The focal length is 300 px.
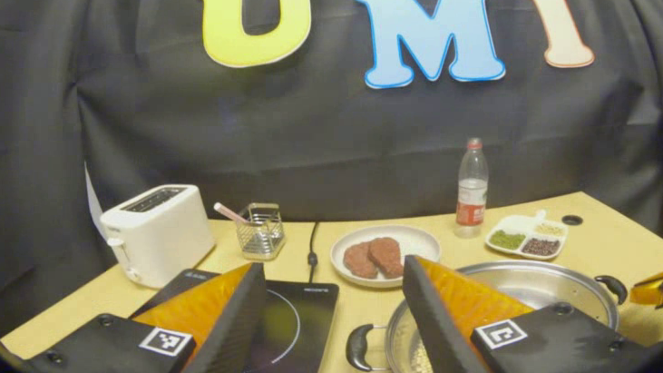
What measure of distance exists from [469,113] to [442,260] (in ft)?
1.316

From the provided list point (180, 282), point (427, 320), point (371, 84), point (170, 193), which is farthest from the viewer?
point (371, 84)

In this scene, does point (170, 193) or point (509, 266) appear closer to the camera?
point (509, 266)

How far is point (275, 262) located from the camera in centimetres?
59.0

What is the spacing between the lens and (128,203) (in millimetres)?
498

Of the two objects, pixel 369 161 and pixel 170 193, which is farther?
pixel 369 161

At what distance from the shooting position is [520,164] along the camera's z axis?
0.650 m

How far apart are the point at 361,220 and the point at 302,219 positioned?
0.158 m

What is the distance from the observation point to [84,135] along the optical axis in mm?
697

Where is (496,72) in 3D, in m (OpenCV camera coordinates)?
(0.427, -0.309, 0.596)

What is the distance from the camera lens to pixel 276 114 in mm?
695

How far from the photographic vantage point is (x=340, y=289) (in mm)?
485

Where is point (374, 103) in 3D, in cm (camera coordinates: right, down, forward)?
(10.4, -22.2, 66.3)

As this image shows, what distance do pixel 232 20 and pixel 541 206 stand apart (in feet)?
3.291

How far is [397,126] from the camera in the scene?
672 mm

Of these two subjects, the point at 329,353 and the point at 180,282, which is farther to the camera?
the point at 180,282

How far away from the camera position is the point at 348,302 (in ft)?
1.462

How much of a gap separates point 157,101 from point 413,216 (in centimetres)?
80.2

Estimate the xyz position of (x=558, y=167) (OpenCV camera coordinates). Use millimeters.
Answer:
(632, -24, 628)

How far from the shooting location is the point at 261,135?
0.715 m

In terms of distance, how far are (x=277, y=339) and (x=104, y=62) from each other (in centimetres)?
100.0

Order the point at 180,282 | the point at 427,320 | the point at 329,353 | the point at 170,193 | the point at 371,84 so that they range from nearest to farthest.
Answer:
the point at 427,320 < the point at 329,353 < the point at 180,282 < the point at 170,193 < the point at 371,84

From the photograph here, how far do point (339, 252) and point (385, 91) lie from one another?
1.417 ft
